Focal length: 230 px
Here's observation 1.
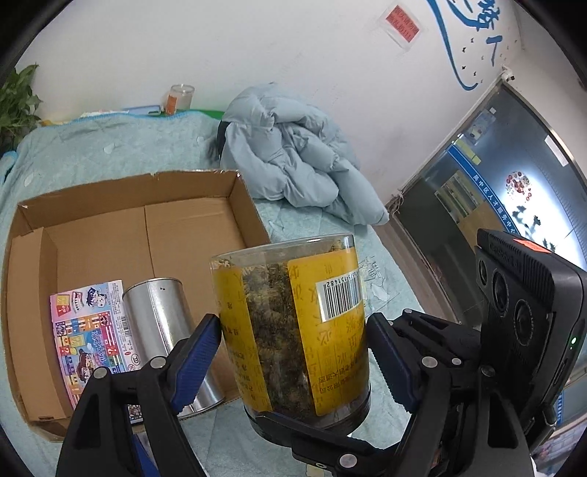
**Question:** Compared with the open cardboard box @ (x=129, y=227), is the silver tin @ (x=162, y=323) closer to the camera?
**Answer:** Yes

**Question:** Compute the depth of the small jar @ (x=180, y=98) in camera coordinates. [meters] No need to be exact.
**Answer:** 0.54 metres

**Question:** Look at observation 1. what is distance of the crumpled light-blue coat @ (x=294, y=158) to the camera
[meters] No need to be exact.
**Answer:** 0.50 metres

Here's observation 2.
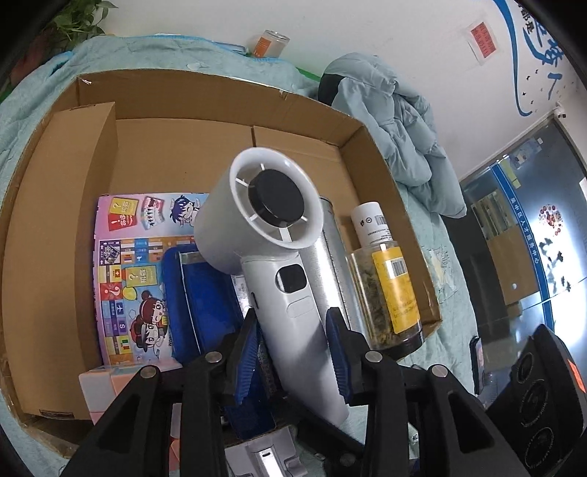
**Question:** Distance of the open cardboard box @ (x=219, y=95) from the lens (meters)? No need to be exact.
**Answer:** 0.24 metres

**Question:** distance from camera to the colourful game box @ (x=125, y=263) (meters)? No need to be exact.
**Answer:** 0.14 metres

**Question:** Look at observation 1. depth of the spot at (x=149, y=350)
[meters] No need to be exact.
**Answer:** 0.20 metres

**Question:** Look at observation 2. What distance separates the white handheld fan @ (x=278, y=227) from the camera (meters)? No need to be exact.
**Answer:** 0.11 metres

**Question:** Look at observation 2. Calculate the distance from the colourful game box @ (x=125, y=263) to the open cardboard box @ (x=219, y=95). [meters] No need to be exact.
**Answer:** 0.25 metres

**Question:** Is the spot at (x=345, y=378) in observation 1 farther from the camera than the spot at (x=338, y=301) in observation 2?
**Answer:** No

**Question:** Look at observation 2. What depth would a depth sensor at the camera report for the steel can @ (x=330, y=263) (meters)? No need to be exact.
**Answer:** 0.17 metres

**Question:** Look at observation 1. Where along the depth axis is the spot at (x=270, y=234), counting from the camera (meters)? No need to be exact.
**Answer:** 0.47 metres

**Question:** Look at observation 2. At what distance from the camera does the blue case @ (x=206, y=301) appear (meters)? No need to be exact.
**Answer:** 0.14 metres

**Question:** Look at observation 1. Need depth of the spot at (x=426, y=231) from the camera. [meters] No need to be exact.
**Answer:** 2.30 metres

